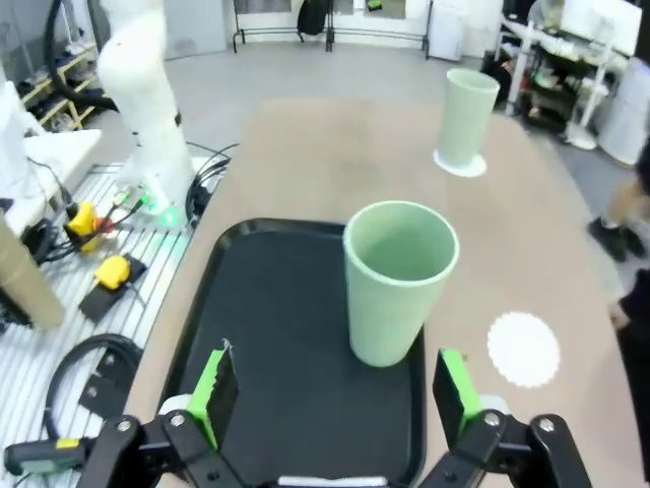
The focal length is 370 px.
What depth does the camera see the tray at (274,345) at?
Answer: 15.2 in
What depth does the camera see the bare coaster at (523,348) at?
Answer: 14.9 in
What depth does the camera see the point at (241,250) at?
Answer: 18.8 in
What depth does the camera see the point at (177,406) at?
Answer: 3.8 in
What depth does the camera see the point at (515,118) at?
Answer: 99.2 in
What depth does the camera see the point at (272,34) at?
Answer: 138.4 in
